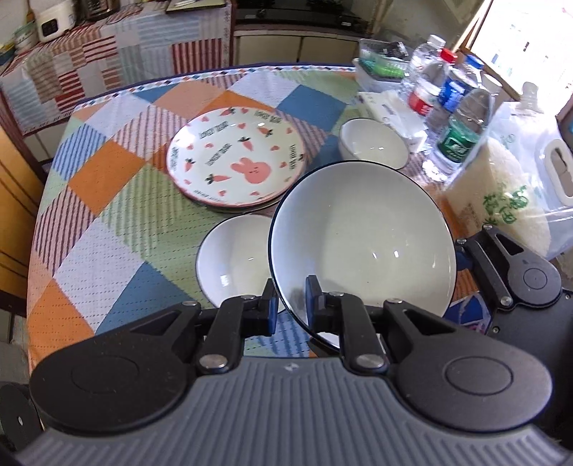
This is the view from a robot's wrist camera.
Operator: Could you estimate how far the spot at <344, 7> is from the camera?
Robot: 1.173 m
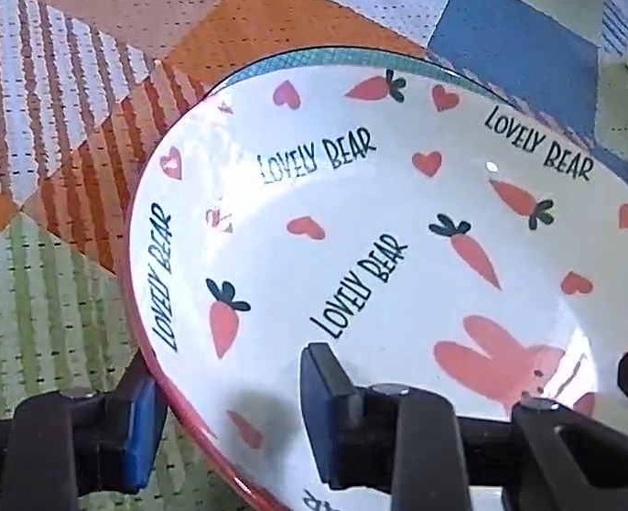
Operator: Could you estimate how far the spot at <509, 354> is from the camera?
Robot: 0.191 m
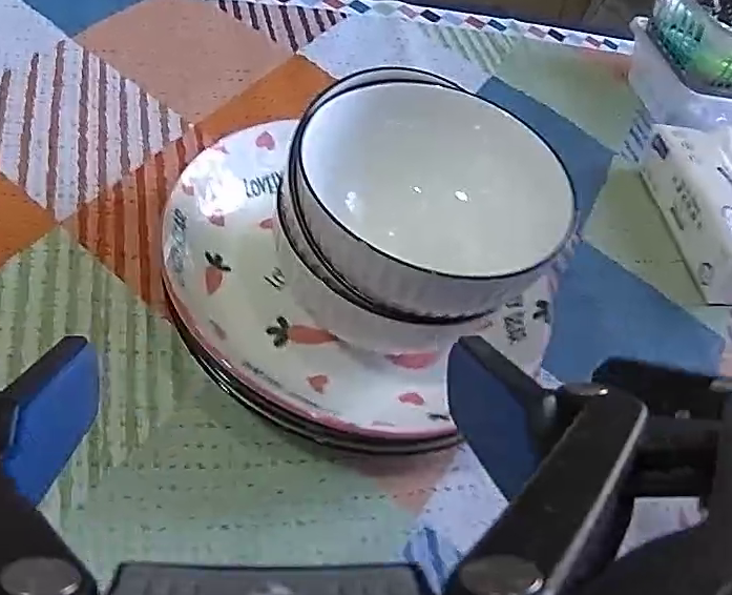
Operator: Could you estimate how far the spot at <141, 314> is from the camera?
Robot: 0.375 m
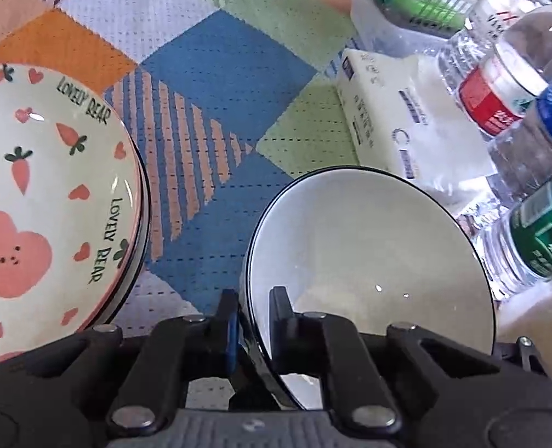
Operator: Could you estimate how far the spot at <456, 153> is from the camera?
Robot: 0.283 m
